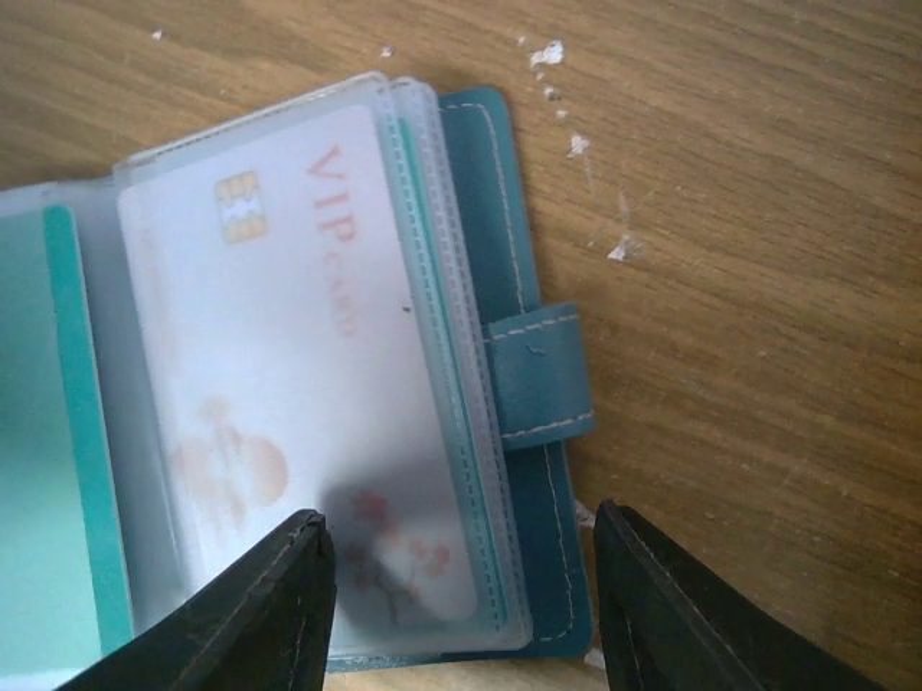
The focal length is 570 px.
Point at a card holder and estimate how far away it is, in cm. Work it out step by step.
Location: (536, 373)
Opposite edges: (240, 118), (419, 661)
Size in the image = sqrt((419 - 240)^2 + (661 - 118)^2) = 572 px
True size: about 9.8 cm
Distance = focal length * true size / size in the image = 570 * 9.8 / 572 = 9.8 cm
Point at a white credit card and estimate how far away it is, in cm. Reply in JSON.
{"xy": [288, 360], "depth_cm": 9.6}
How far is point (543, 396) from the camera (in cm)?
9.3
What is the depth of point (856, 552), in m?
0.10
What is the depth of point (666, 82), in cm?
10.3
